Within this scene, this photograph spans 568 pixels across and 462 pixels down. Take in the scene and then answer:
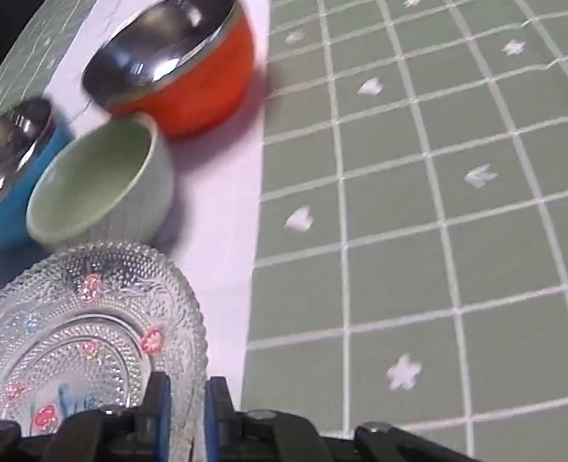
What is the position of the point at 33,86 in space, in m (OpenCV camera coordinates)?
(-0.315, -0.192, 0.608)

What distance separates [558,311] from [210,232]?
19.6 cm

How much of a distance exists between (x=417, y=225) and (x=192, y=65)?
0.531ft

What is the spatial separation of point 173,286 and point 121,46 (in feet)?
0.916

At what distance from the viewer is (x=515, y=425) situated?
0.179 meters

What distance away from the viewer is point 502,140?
264 millimetres

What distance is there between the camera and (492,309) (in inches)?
8.36

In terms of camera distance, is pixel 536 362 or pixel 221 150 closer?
pixel 536 362

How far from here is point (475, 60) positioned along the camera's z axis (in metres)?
0.309

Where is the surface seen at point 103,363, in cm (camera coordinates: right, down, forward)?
(-6.3, 4.7, 17.4)

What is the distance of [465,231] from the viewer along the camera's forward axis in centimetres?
24.1

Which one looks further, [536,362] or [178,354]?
[536,362]

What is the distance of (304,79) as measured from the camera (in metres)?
0.365

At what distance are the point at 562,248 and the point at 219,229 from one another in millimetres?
188

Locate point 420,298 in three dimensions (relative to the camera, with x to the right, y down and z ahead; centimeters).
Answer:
(6.2, 2.9, 22.9)

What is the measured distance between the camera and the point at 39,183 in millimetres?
324

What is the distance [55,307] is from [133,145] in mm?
164

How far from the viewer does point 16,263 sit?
0.376m

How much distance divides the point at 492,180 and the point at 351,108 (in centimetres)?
11.0

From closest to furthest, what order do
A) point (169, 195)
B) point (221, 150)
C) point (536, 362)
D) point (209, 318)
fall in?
point (536, 362), point (209, 318), point (169, 195), point (221, 150)

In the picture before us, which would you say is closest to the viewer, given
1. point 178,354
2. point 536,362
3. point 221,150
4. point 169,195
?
point 178,354

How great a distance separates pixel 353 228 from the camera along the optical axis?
26.9 cm

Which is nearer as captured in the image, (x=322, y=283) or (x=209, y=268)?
(x=322, y=283)
